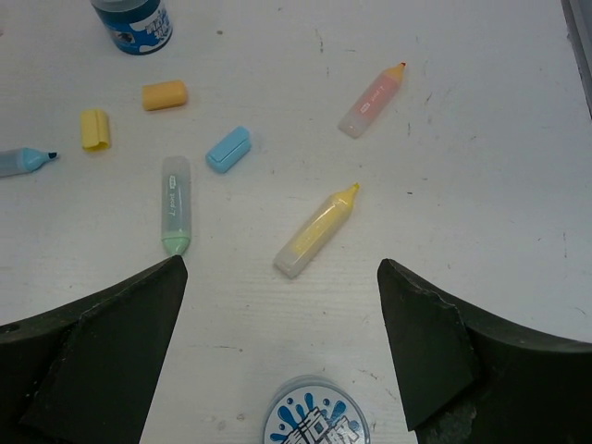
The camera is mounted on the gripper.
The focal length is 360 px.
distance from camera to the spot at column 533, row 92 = 14.7 inches.
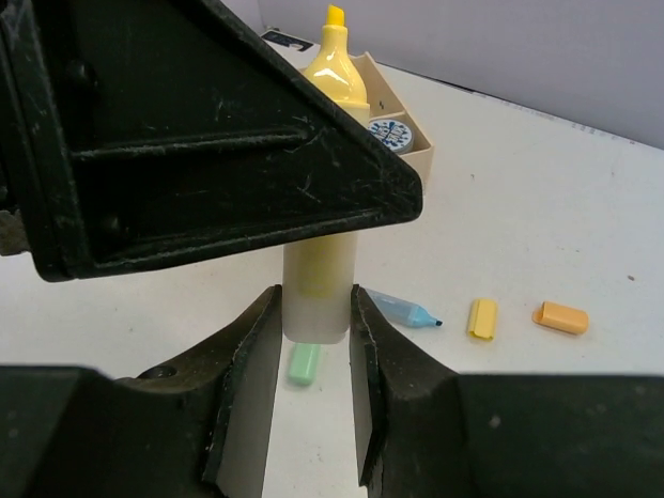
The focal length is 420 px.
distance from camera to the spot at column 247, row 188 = 3.9 inches.
